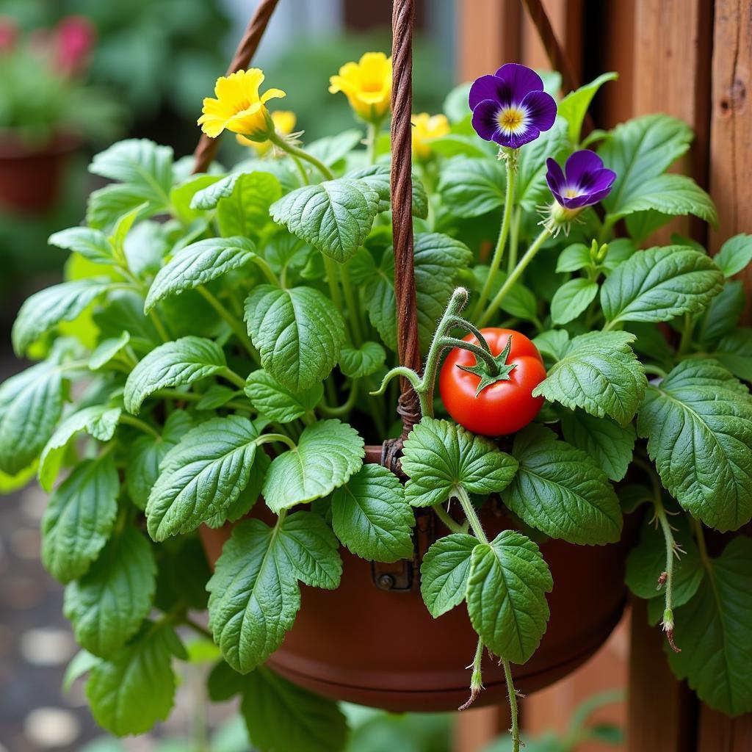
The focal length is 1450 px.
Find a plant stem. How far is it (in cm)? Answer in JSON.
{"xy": [500, 241], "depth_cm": 90.7}
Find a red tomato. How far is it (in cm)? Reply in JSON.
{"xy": [498, 395], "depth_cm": 83.2}
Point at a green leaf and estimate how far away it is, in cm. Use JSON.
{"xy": [508, 595], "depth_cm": 80.0}
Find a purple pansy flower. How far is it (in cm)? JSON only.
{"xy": [511, 106], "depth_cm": 86.0}
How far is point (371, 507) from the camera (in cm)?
83.8
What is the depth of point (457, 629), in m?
0.893
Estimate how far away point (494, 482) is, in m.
0.829
